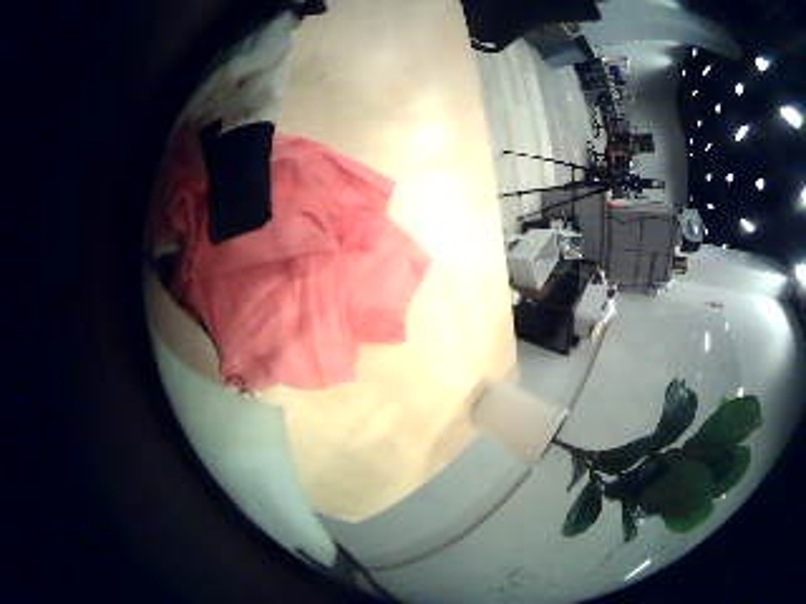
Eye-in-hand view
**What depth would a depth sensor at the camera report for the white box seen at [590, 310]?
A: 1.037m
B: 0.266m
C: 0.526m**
A

